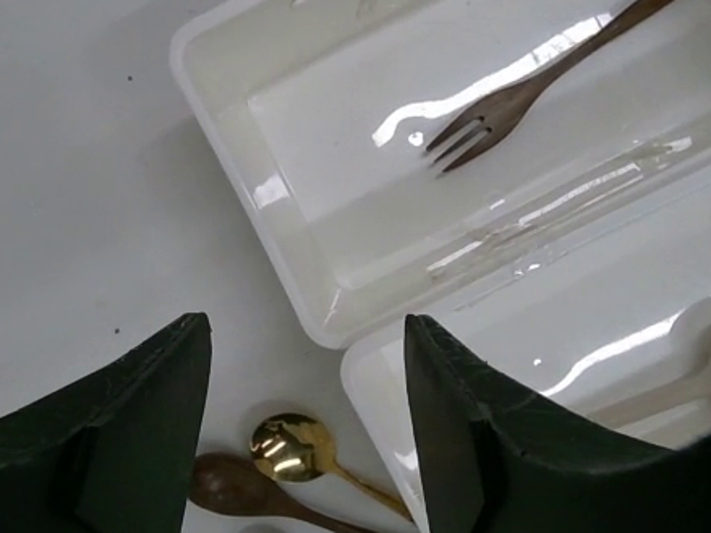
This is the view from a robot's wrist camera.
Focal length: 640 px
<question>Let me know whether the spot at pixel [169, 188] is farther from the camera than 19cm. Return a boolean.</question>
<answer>true</answer>
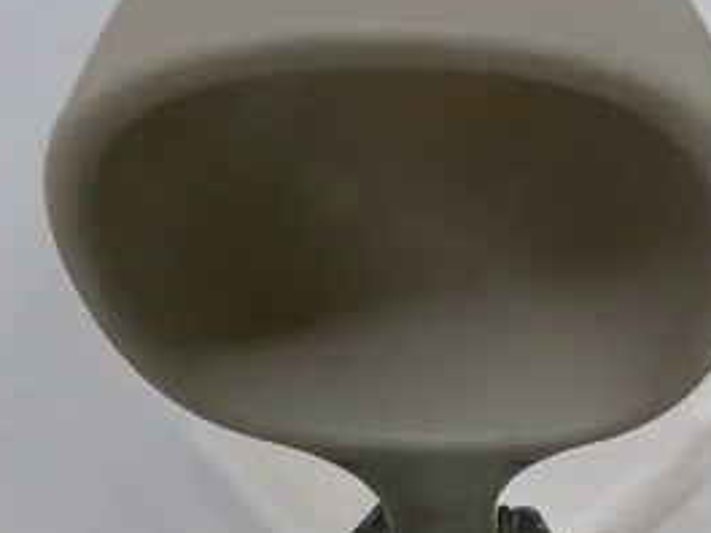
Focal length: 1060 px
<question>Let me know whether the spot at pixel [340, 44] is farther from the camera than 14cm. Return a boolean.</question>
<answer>false</answer>
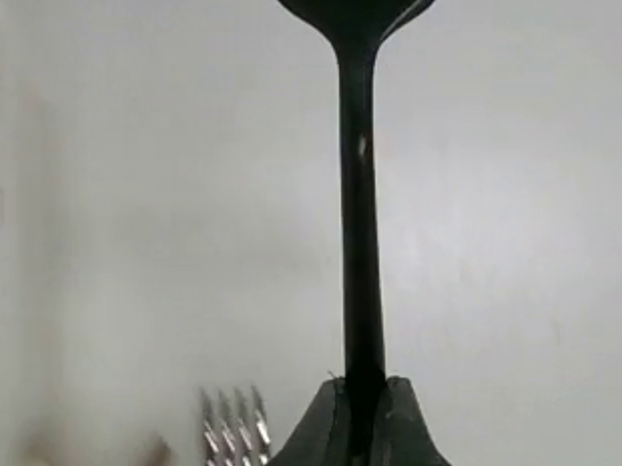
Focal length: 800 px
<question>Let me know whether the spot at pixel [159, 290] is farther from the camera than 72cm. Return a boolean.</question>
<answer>false</answer>
